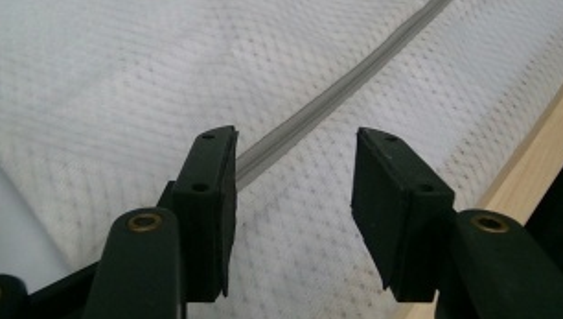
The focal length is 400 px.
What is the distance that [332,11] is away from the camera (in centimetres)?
22.2

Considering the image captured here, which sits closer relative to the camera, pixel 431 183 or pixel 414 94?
pixel 431 183

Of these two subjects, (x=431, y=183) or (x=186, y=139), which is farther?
(x=186, y=139)

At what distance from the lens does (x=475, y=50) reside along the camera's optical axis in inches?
9.06

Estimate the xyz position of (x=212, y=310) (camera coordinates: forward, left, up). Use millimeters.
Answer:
(142, 25, -54)

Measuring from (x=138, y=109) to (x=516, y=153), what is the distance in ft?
0.646

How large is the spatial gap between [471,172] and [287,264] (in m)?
0.099

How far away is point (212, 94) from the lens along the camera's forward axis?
18.4cm

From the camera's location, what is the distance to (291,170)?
0.171 metres

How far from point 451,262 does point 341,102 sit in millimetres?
128

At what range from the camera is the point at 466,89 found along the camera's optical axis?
214 mm

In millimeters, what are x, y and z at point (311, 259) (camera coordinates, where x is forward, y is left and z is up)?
(156, -12, -39)

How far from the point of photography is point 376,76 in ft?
0.668

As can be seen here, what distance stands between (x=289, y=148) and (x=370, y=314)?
0.074 meters

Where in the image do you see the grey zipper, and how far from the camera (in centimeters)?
(359, 78), 20.0 centimeters

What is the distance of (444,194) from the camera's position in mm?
74

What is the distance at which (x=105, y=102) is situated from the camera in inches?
6.90

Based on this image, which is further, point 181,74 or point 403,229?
point 181,74
